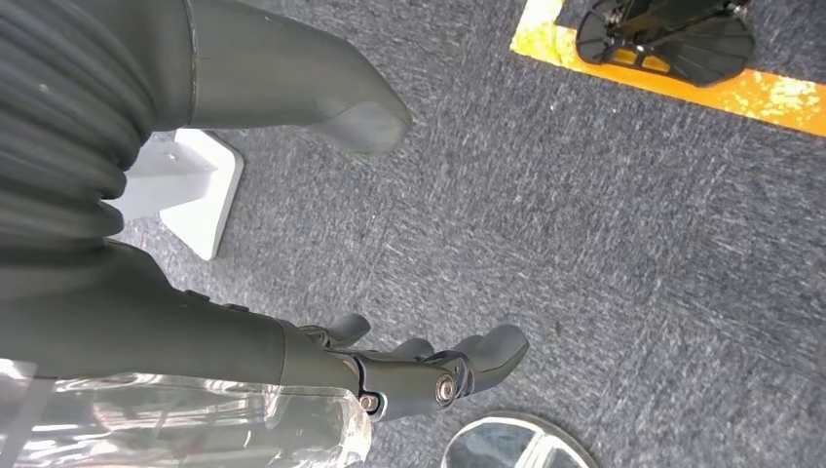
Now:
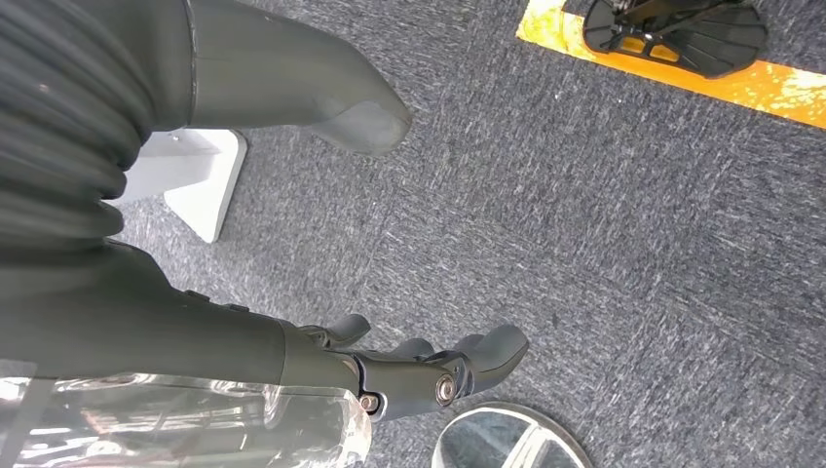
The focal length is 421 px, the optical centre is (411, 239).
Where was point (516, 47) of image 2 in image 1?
[511, 60]
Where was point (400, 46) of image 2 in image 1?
[396, 61]
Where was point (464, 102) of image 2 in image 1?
[460, 115]
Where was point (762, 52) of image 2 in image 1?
[750, 61]
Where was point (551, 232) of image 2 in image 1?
[551, 241]
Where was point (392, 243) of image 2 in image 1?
[392, 255]
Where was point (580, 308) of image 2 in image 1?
[582, 315]
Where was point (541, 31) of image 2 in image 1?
[534, 44]
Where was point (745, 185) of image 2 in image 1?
[740, 190]
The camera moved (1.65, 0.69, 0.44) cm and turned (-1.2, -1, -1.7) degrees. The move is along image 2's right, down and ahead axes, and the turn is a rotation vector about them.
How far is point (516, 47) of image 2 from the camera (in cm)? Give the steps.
Match in image 1: (511, 60)
Lens distortion: small
Without the rotation = (511, 60) rotated by (1.2, 1, 1.7) degrees = (525, 52)
Parallax in x = 525 - 516 = 9 px, too small to triangulate
Estimated depth ≈ 75.8 cm
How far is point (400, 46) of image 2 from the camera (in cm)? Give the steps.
Match in image 1: (396, 61)
Lens distortion: small
Without the rotation = (396, 61) rotated by (1.2, 1, 1.7) degrees = (409, 50)
Parallax in x = 409 - 400 = 9 px, too small to triangulate
Estimated depth ≈ 87.4 cm
